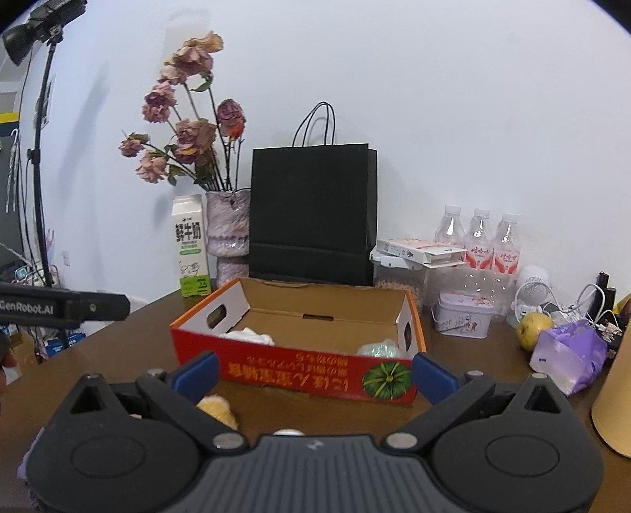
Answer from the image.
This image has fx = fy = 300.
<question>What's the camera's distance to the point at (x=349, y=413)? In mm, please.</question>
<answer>roughly 304 millimeters</answer>
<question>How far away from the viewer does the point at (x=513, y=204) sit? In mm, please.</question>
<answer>roughly 508 millimeters</answer>
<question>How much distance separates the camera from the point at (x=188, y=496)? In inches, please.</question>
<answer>roughly 1.3 inches</answer>
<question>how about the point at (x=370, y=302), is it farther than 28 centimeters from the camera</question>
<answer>yes</answer>
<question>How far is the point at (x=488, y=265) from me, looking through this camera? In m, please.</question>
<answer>roughly 0.508 meters</answer>
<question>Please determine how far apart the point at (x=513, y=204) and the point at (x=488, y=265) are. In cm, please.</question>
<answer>roughly 14.6 centimeters</answer>
